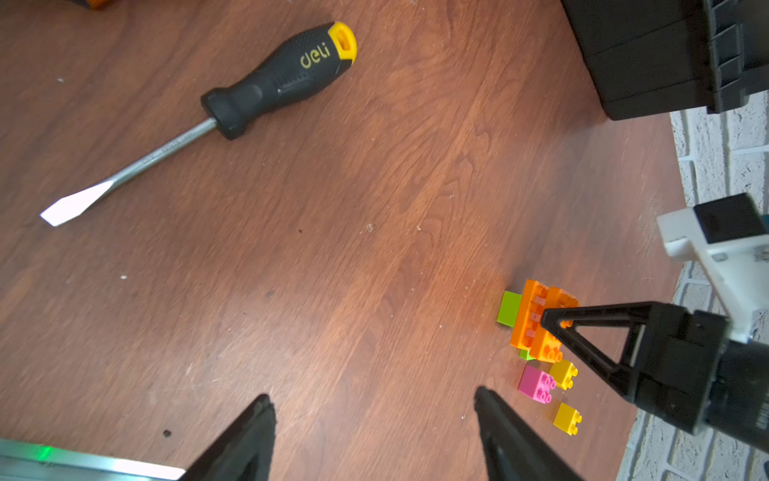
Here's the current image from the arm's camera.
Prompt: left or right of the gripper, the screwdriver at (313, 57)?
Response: left

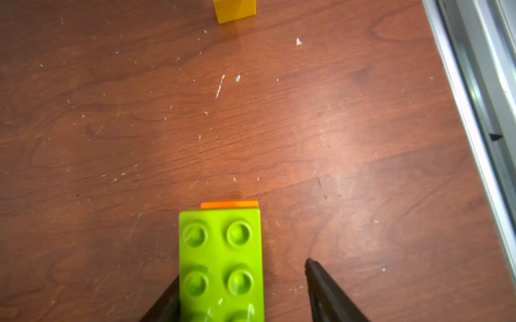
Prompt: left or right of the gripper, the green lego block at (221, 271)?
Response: left

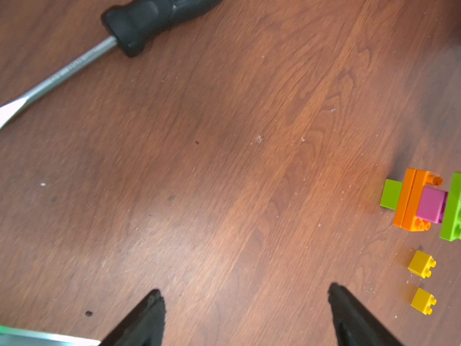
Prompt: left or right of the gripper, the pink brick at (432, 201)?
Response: right

